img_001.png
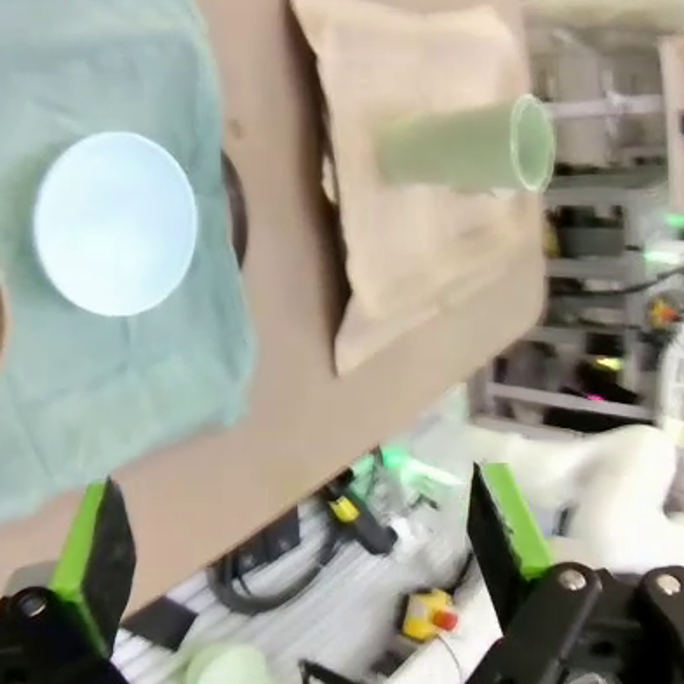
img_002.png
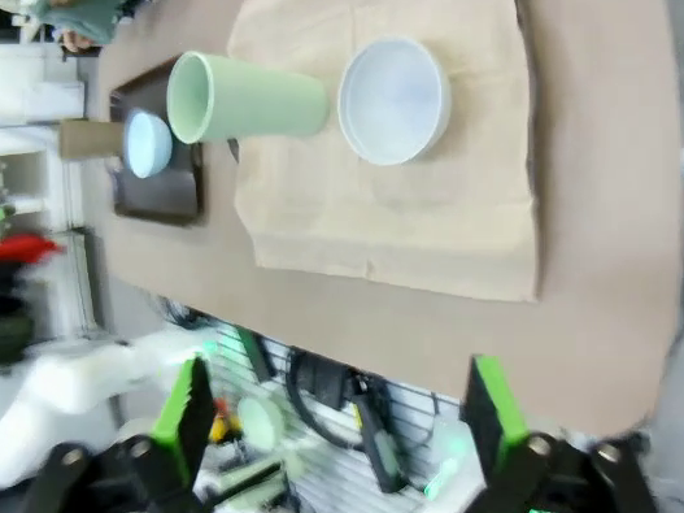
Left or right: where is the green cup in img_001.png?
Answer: right
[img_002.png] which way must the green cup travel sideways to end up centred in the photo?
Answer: right
